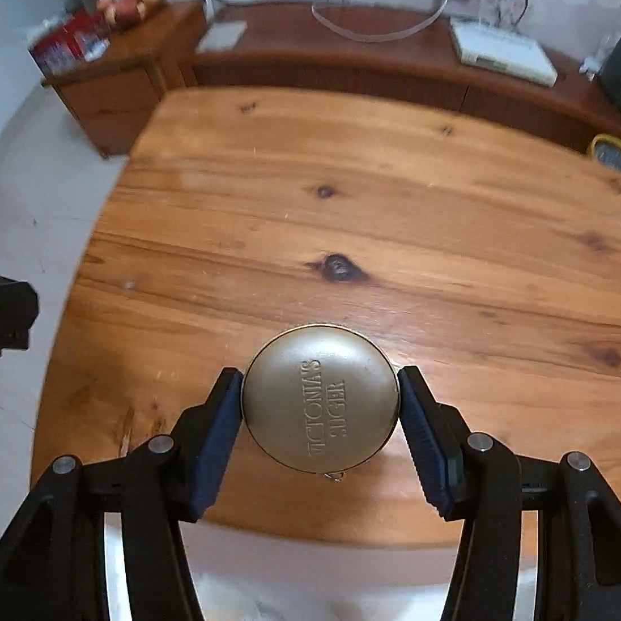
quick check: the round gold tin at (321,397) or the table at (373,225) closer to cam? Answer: The round gold tin.
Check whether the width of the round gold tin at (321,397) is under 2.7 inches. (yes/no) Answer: Yes.
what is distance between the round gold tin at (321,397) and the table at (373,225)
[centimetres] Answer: 19.5 centimetres.
